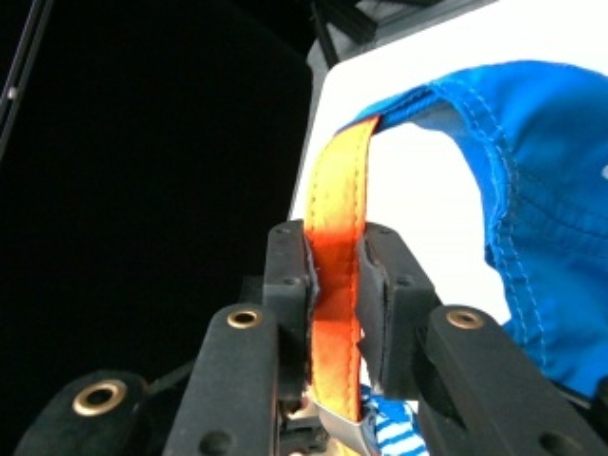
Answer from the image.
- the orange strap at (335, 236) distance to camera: 0.10 m
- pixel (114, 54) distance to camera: 1.08 m
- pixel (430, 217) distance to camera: 0.46 m
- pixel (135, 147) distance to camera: 1.12 m
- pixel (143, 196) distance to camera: 1.14 m
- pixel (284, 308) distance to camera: 0.07 m
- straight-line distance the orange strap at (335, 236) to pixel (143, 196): 1.14 m
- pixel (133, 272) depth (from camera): 1.13 m
